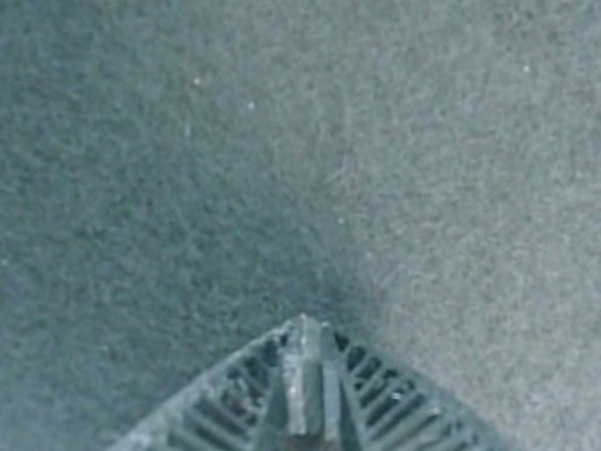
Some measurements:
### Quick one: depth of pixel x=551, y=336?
about 5.8 in

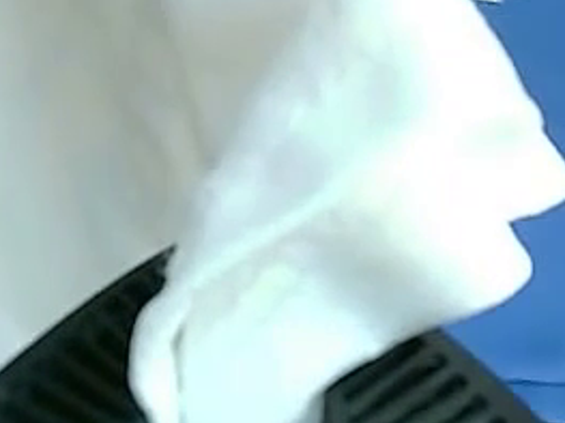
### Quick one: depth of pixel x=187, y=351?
about 4.4 in

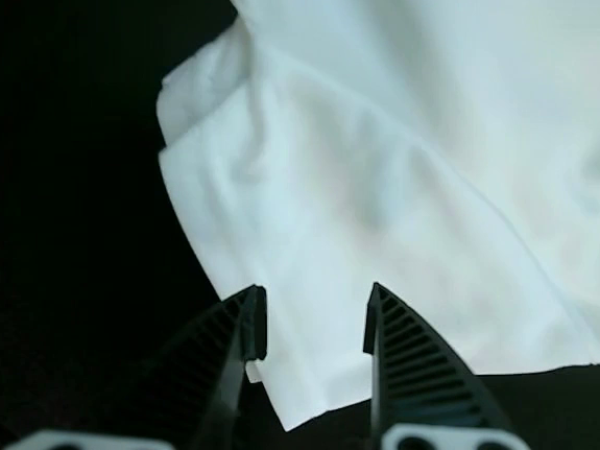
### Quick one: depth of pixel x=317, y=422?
about 7.2 in

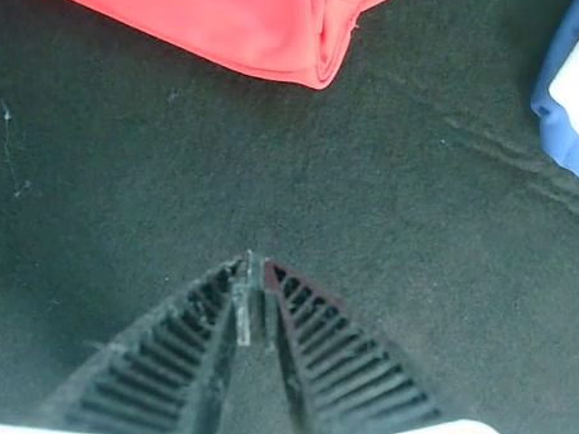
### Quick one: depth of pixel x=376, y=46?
about 10.3 in

